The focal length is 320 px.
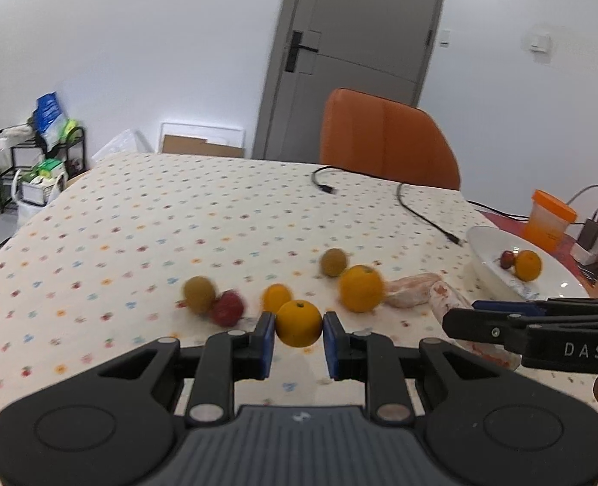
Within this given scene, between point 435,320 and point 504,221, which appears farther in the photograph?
point 504,221

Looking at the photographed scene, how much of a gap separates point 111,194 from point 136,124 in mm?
1468

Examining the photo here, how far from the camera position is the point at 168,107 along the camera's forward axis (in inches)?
59.17

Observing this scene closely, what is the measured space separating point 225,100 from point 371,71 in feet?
2.681

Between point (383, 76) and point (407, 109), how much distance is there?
100.9 centimetres

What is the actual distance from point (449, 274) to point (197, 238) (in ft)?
0.907

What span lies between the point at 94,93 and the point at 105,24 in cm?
40.2

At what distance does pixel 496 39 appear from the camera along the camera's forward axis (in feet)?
3.321

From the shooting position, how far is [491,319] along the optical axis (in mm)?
140

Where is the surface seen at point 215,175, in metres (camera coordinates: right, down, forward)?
(-0.121, -0.097, 0.446)

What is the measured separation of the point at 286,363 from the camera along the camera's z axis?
19.7cm

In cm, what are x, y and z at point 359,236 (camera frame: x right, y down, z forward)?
(7.1, -0.8, 36.9)

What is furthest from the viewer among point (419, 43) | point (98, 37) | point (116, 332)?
point (419, 43)

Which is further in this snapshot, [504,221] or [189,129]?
[189,129]

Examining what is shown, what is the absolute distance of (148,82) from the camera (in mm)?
1408

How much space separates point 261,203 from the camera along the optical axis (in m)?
0.392

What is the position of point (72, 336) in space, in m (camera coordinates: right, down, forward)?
(-0.150, 0.061, 0.166)

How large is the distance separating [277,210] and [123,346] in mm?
250

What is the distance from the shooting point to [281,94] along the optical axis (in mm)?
1566

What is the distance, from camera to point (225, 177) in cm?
44.9

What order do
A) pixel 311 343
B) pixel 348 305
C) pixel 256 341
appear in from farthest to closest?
pixel 348 305
pixel 311 343
pixel 256 341

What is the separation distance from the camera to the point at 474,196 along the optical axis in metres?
1.245
